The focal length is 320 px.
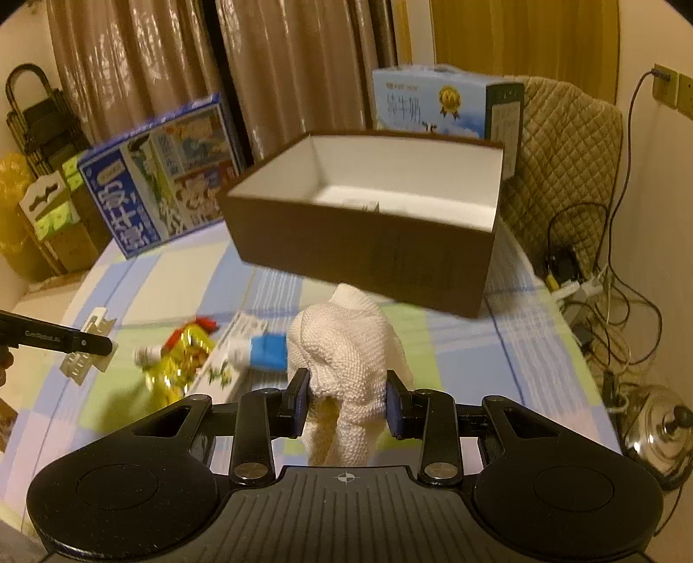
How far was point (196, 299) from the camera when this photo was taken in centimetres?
43.0

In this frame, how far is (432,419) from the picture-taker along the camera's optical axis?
79 mm

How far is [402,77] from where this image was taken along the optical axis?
0.49 metres

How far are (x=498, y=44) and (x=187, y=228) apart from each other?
75.5 centimetres

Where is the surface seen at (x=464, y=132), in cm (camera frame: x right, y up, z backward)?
(19.2, 27.3, -45.6)

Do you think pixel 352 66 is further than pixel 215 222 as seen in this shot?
Yes

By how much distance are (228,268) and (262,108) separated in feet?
4.21

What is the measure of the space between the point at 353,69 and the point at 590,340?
1.36 metres

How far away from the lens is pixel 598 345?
606mm

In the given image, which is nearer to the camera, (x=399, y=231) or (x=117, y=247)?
(x=399, y=231)

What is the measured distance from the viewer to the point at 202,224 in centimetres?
55.8

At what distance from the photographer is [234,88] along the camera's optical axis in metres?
1.27

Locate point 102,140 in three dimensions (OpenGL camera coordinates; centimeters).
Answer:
(-148.2, 96.2, -136.6)

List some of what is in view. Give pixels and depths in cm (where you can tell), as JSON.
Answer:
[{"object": "bunched white knitted cloth", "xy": [347, 347], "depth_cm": 12.7}, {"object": "steel kettle", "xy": [658, 429]}, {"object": "light blue milk carton box", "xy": [429, 102], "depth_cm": 47.6}, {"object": "brown box", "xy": [360, 243], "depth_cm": 33.5}]

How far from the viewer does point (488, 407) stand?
8.1 centimetres

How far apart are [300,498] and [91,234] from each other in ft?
4.67

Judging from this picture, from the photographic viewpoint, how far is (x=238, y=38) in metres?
1.06

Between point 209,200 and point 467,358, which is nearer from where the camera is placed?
point 467,358
